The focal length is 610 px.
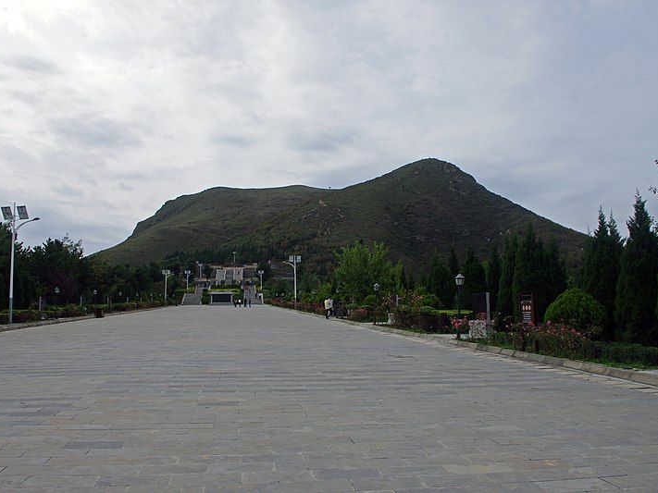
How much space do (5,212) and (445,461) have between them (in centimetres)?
3147

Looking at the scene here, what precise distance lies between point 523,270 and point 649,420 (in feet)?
47.8

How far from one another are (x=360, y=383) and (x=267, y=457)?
514cm

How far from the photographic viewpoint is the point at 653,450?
5894 mm

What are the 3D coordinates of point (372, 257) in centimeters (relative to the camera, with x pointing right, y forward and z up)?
(294, 4116, -76)

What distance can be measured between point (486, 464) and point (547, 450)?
90cm

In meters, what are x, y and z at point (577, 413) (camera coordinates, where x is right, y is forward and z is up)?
(3.19, 7.84, -2.15)

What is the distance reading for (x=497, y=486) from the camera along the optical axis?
473 cm

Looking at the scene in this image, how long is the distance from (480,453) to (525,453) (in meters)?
0.42

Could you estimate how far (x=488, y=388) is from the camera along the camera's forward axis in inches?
396

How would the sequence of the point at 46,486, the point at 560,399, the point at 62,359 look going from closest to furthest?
the point at 46,486 < the point at 560,399 < the point at 62,359

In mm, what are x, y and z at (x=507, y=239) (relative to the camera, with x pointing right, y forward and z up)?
(7882, 26950, 324)

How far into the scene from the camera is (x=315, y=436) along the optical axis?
642 centimetres

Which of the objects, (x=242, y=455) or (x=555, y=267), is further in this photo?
(x=555, y=267)

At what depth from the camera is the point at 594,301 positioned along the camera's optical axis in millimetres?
16905

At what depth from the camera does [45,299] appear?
5173 cm

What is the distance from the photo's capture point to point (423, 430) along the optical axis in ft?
22.1

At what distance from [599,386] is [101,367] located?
9563 mm

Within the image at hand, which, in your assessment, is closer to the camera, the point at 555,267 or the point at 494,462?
the point at 494,462

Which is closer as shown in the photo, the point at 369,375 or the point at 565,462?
the point at 565,462

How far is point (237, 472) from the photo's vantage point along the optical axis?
5.06m

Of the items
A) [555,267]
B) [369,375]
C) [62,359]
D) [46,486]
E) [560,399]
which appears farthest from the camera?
[555,267]

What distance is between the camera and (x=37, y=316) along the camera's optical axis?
114ft
